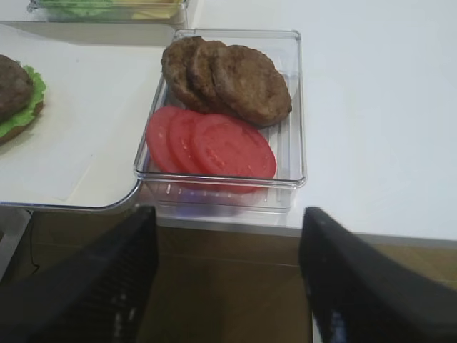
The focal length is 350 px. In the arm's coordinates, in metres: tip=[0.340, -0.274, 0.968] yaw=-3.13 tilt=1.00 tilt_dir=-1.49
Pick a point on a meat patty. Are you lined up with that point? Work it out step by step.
Meat patty: at (248, 81)
Spot straight below the gripper: (250, 321)
Offset right in the picture ≈ 0.007 m
Offset up in the picture ≈ 0.196 m
Picture right, in the arm's axes = (cos(yaw), sin(yaw)) = (cos(-3.13), sin(-3.13)) = (-1.000, -0.012)
Picture up, in the arm's axes = (-sin(yaw), cos(yaw)) = (0.012, -1.000)
Move = offset right × picture right + offset up × picture up = 0.007 × (-1.000, -0.012) + 0.196 × (0.012, -1.000) = (-0.005, -0.196) m
Target = tip + move = (0.340, -0.274) + (-0.005, -0.196) = (0.335, -0.470) m
Distance to move = √((-0.005)² + (-0.196)²) = 0.196 m
Lined up (within 0.02 m)? 0.196 ≥ 0.02, so no
